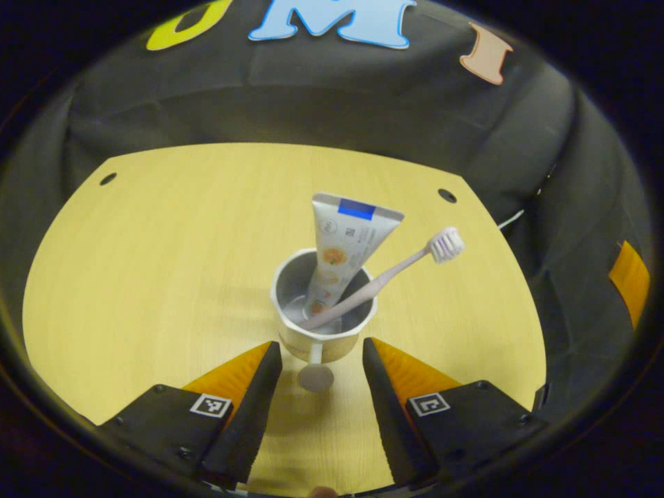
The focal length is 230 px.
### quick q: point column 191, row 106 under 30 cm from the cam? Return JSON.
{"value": false}

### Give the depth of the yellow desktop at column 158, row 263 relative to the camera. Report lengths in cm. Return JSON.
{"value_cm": 26.2}

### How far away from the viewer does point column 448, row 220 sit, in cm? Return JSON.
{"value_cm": 49.4}

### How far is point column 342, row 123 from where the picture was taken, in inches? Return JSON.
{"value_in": 19.5}

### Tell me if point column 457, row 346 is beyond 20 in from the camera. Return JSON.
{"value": false}

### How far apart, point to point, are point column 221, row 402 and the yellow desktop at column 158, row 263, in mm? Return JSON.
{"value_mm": 305}

